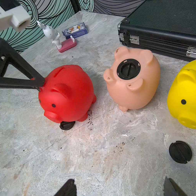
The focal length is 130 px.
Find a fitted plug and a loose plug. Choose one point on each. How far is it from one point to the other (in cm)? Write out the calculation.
Fitted plug: pixel (128, 69), depth ~ 24.1 cm
Loose plug: pixel (180, 152), depth ~ 23.7 cm
Difference in the image plane ~ 17.0 cm
Depth difference = 24.1 - 23.7 = 0.4 cm
Distance = sqrt(difference in the image plane**2 + depth difference**2) = sqrt(17.0**2 + 0.4**2) = 17.0 cm
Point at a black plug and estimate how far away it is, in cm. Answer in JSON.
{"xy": [66, 125], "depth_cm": 30.7}
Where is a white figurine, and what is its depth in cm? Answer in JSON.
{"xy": [53, 36], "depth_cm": 45.6}
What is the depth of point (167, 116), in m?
0.281
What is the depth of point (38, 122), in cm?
33.5
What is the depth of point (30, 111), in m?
0.360
